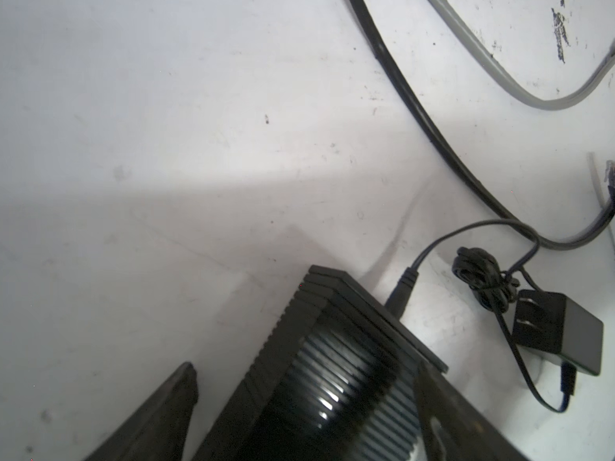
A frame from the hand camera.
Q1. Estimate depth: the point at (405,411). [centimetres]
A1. 10.4 cm.

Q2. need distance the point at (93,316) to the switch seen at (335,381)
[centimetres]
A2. 8.4 cm.

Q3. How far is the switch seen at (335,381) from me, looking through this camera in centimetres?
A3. 9.3 cm.

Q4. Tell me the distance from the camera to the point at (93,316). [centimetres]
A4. 8.7 cm.

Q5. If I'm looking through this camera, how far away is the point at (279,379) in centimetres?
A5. 8.7 cm.

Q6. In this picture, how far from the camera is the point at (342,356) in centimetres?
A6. 9.5 cm.

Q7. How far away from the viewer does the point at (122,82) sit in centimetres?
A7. 9.4 cm.

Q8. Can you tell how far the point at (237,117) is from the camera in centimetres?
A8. 11.0 cm.

